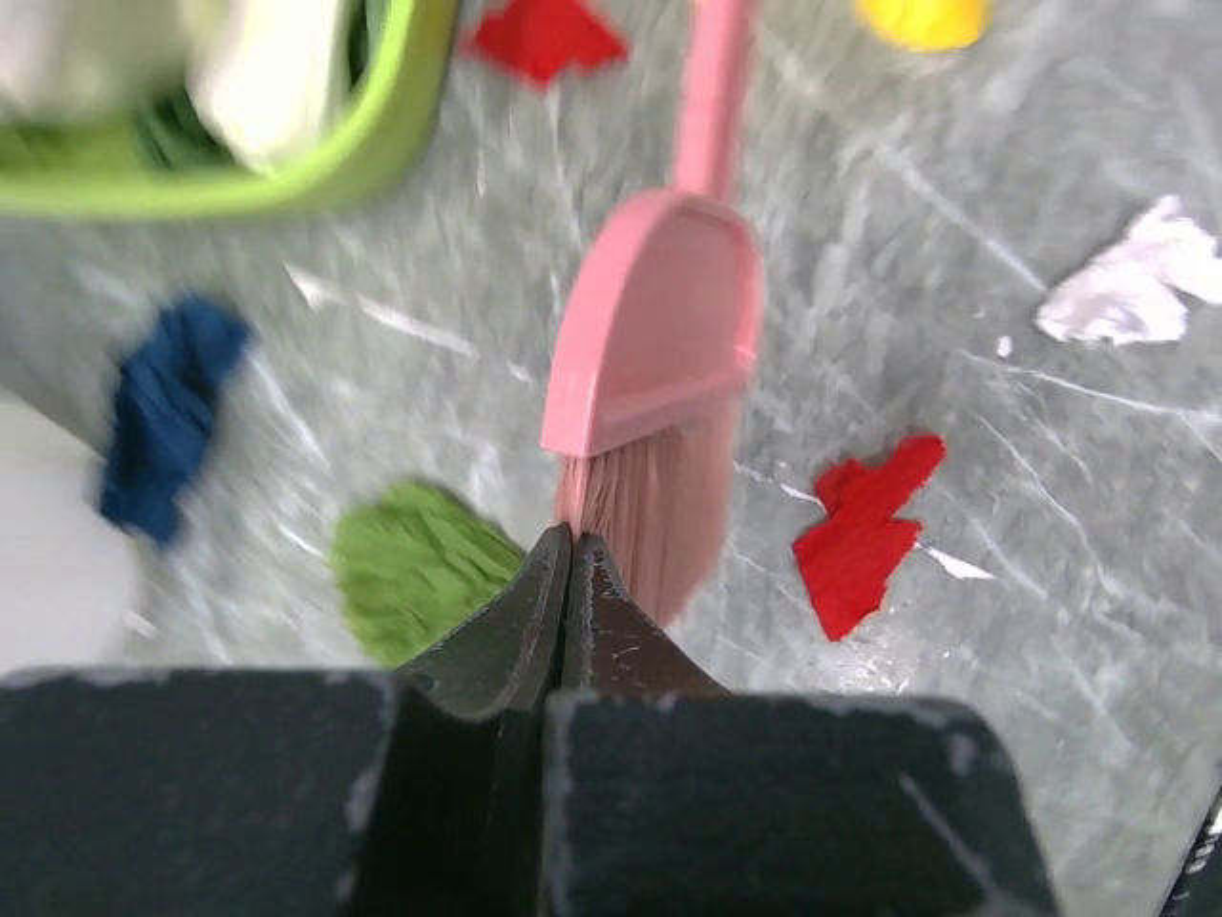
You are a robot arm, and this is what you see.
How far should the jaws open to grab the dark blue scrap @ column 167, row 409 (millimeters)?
48mm
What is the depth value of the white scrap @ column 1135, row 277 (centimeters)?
26.7cm
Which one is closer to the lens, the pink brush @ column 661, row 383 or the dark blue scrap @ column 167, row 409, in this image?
The pink brush
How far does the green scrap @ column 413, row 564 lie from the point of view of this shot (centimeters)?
31.6cm
